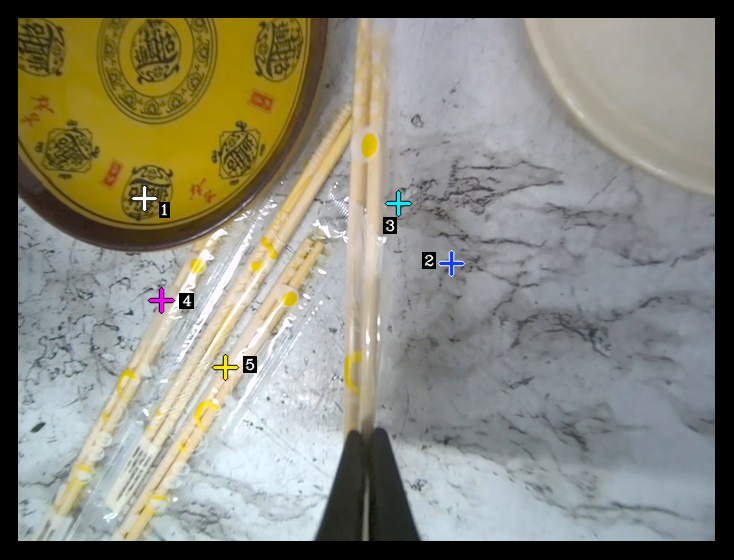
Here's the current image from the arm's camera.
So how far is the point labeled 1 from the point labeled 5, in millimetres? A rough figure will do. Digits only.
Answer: 75
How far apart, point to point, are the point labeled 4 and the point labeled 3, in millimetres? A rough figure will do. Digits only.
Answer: 110
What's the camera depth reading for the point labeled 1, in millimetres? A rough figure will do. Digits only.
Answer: 136
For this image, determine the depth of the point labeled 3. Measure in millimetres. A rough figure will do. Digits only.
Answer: 126
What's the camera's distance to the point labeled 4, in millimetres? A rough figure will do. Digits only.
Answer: 143
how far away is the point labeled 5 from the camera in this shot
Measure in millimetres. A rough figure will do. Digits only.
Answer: 142
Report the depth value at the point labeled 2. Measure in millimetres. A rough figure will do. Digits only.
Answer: 125
